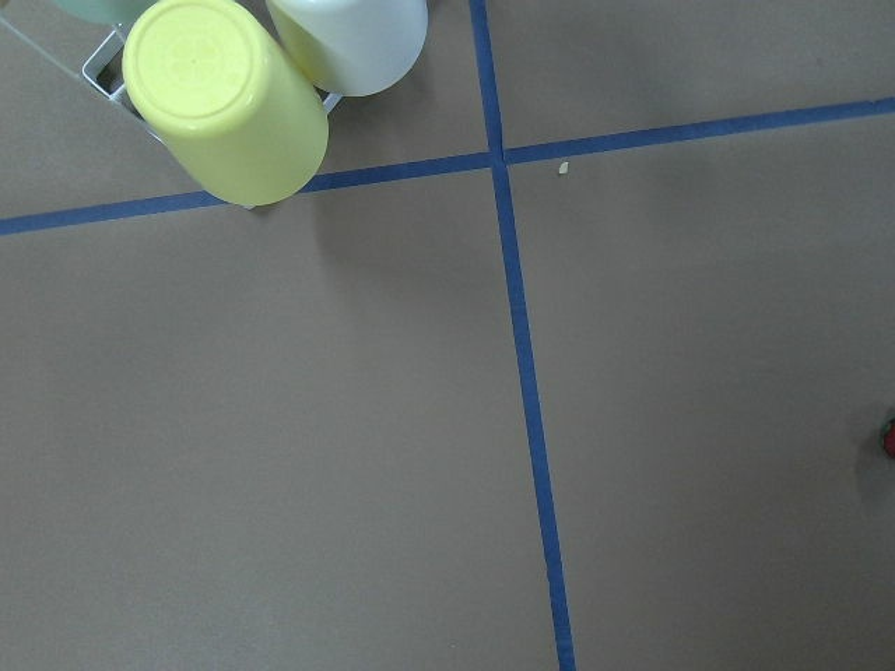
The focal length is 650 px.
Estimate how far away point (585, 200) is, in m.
0.399
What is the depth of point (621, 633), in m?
0.395
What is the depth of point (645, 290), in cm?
39.8
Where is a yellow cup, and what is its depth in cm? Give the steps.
Pixel: (216, 87)
Endpoints: (167, 146), (281, 51)
Size in the image = sqrt((281 - 167)^2 + (146 - 51)^2) = 148 px
True size ≈ 5.9 cm
Distance = focal length * true size / size in the image = 650 * 5.9 / 148 = 25.9 cm
